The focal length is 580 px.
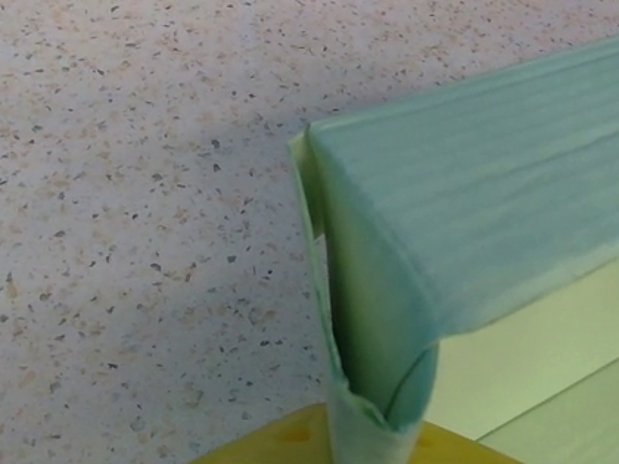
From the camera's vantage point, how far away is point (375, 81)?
0.257m

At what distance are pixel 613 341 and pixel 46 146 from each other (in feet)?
0.702

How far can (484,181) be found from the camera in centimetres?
7.3

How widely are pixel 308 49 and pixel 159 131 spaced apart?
8.0 cm

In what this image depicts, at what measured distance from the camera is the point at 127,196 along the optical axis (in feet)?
0.708

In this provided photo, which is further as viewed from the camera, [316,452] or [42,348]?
[42,348]

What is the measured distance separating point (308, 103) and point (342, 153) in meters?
0.173

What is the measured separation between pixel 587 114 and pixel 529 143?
1.2 cm

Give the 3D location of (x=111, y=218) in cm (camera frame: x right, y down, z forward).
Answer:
(-7.1, -0.5, 21.1)

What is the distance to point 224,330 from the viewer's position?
19.2 centimetres

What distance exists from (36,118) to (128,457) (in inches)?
5.40

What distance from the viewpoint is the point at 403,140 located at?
0.081 meters

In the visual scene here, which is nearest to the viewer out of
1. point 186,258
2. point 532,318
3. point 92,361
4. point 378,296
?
point 378,296

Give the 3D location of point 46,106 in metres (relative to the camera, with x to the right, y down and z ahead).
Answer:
(-0.104, -0.050, 0.235)

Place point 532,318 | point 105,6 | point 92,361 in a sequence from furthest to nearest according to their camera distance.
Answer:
1. point 105,6
2. point 92,361
3. point 532,318

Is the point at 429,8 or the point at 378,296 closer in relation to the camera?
the point at 378,296

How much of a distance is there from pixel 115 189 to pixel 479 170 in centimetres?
17.1

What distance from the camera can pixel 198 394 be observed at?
181mm

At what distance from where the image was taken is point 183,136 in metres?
0.232

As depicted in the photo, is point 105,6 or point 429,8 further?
point 429,8

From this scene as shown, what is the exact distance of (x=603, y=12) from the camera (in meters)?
0.299

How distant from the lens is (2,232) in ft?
0.673

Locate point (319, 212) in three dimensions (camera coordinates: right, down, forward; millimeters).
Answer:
(2, -3, 91)
